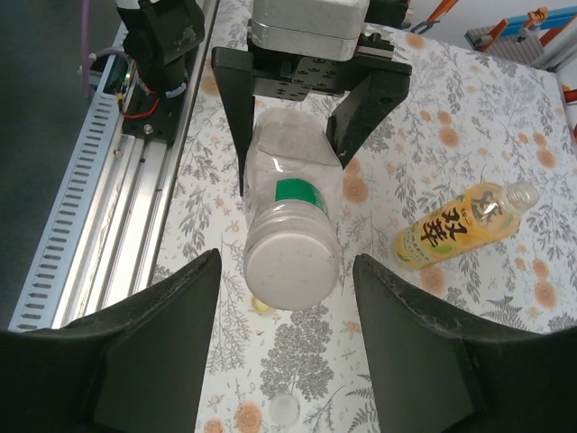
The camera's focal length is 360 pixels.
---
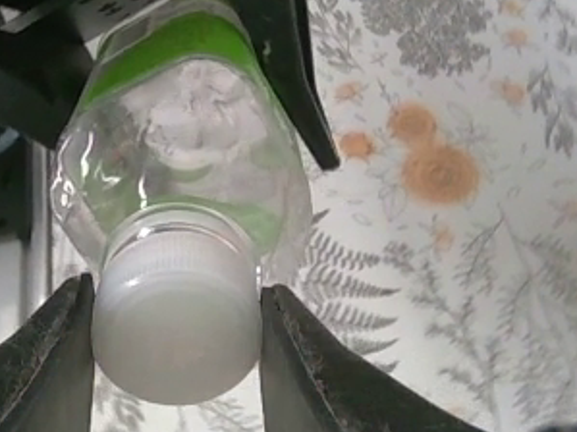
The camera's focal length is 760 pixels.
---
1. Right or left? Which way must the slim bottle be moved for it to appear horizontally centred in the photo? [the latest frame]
right
